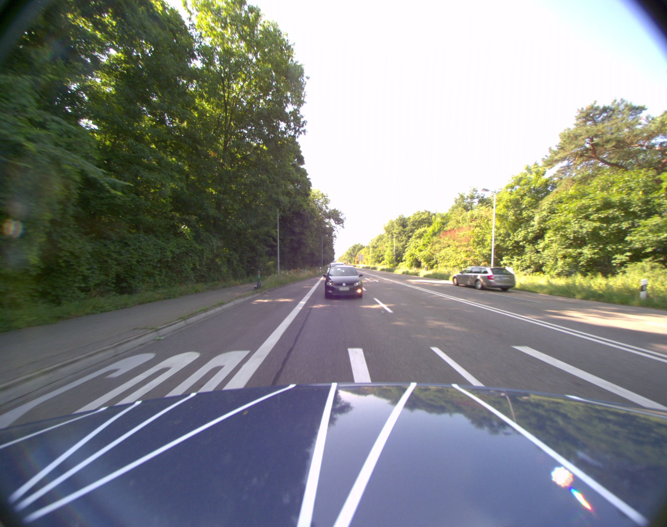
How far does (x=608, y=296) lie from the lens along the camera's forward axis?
999cm

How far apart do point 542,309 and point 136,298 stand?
15794 millimetres

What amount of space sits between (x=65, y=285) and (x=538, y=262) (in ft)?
95.1

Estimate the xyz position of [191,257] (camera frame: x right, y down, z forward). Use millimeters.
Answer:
(-7898, -460, 12872)

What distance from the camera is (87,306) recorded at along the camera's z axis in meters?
7.14

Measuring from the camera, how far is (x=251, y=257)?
71.9ft

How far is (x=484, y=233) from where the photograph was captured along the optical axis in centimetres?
2988

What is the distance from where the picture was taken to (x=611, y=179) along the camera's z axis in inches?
665

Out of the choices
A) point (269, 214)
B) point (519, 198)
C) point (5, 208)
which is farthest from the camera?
point (519, 198)

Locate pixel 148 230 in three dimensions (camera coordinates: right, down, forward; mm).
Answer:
(-9449, -1785, 11870)

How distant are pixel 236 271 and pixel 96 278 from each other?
10.1 meters

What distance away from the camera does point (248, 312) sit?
8.44 meters

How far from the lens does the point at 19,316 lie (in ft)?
21.1

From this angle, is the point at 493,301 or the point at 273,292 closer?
the point at 493,301

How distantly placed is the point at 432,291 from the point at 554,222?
12.4 m

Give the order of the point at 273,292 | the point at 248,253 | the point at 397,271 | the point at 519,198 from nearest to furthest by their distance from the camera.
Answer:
1. the point at 273,292
2. the point at 248,253
3. the point at 519,198
4. the point at 397,271

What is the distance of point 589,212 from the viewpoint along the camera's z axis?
16.5 metres

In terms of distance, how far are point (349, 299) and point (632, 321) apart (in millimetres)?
9051

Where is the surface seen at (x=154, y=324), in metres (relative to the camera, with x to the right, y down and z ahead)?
(-4.85, 1.56, 6.29)

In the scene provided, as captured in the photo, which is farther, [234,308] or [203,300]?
[203,300]

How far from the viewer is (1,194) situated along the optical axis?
5.11 meters

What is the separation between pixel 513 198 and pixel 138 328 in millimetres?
29418

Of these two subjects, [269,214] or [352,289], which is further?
[269,214]
